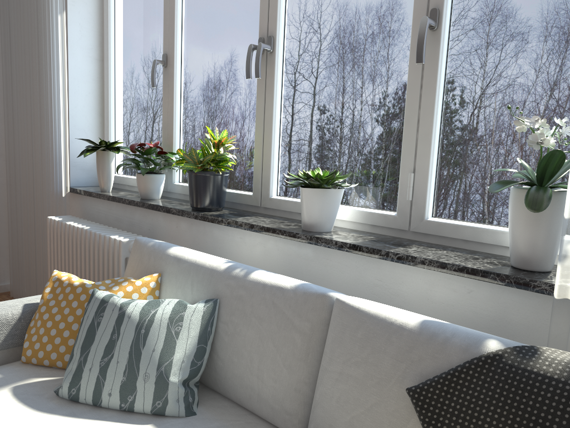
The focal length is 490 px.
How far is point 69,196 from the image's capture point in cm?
302

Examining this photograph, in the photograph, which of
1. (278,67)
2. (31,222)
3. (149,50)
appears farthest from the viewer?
(31,222)

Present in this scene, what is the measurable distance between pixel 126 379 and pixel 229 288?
0.40 meters

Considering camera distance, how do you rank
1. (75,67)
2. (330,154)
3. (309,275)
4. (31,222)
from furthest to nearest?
(31,222)
(75,67)
(330,154)
(309,275)

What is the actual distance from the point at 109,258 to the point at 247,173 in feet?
2.56

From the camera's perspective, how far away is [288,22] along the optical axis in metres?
2.12

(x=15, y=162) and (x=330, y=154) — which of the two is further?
(x=15, y=162)

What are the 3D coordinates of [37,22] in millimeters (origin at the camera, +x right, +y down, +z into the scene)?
(-1542, -1249, 3076)

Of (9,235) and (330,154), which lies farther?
(9,235)

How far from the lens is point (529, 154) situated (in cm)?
150

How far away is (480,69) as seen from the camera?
1.58 metres

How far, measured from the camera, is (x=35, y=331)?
172 cm

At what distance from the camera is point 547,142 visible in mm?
1274

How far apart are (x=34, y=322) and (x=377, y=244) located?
123 centimetres

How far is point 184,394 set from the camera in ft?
4.66

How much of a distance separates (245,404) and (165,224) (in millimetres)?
1194

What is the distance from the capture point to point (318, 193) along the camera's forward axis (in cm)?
179

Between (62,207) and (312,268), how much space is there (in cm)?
197

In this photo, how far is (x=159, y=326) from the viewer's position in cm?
148

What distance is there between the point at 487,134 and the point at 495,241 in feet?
1.12

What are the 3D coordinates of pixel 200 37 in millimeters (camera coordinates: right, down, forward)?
(-433, -948, 2532)

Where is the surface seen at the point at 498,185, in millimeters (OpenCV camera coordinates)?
(573, -99, 1326)

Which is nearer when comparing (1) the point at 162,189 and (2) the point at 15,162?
(1) the point at 162,189
